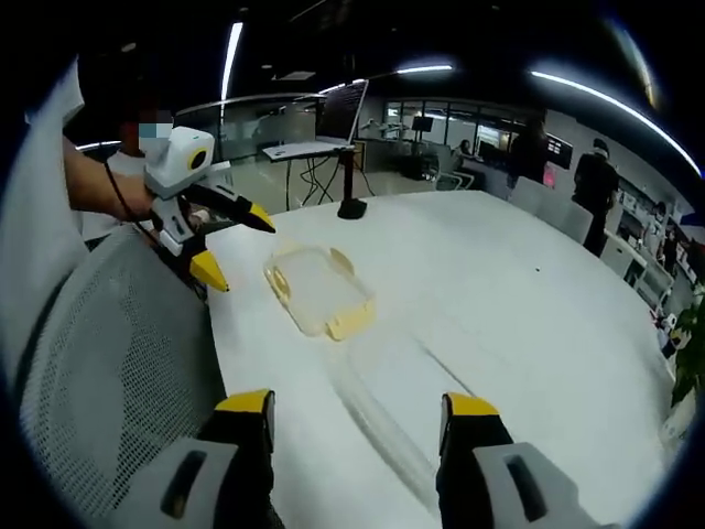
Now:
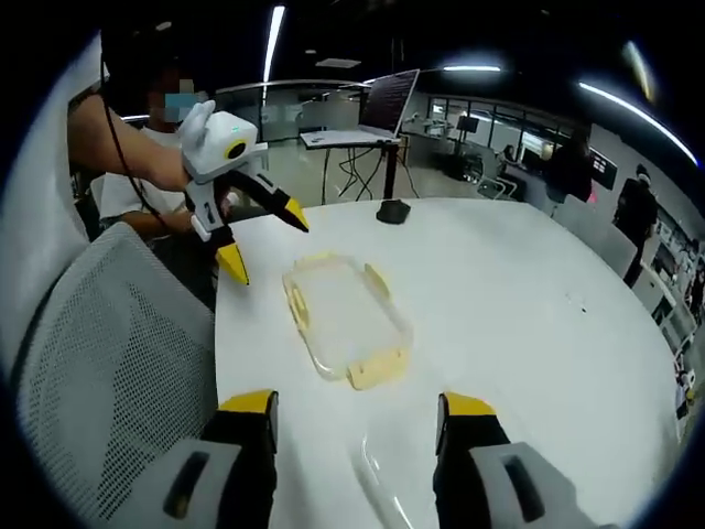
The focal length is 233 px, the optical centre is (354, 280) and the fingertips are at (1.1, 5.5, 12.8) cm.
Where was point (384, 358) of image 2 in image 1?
[355, 313]
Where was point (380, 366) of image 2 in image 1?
[353, 319]
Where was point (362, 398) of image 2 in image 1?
[341, 346]
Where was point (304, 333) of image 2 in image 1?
[287, 304]
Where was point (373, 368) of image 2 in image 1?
[347, 321]
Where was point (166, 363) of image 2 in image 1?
[168, 354]
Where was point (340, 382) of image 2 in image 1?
[321, 337]
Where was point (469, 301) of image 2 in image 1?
[426, 269]
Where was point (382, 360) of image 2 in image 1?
[354, 315]
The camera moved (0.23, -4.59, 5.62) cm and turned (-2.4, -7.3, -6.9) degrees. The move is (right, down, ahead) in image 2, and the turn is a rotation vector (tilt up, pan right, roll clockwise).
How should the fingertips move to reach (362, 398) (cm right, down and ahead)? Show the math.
Same point in image 1: (341, 346)
Lens distortion: too large to triangulate
Depth by eye ≈ 19.2 cm
Right of the camera ≈ 0.8 cm
Down from the camera ≈ 10.7 cm
Offset = (right, down, depth) - fingertips = (0.8, 10.7, 19.2) - (1.1, 5.5, 12.8) = (-0.3, 5.2, 6.4) cm
Would closing now pinch that exact spot? no
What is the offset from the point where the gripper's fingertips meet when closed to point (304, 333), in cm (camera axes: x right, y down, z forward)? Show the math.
Same point in image 1: (287, 304)
Lens distortion: small
Without the rotation = (287, 304) rotated by (2.4, 7.3, 6.9) degrees = (317, 287)
Disparity in y = 287 - 333 = -46 px
Pixels from centre = 287 - 280 = 7 px
Depth = (focal length * move down - pixels from centre * move ahead) / disparity = (233 * (-4.59) - 7 * 5.62) / (-46) = (-1069.47 - 39.34) / (-46) = -1108.81 / (-46) = 24.1 cm
Right of the camera ≈ -5.4 cm
Down from the camera ≈ 5.7 cm
Offset = (right, down, depth) - fingertips = (-5.4, 5.7, 24.1) - (1.1, 5.5, 12.8) = (-6.5, 0.2, 11.3) cm
Would closing now pinch that exact spot? no
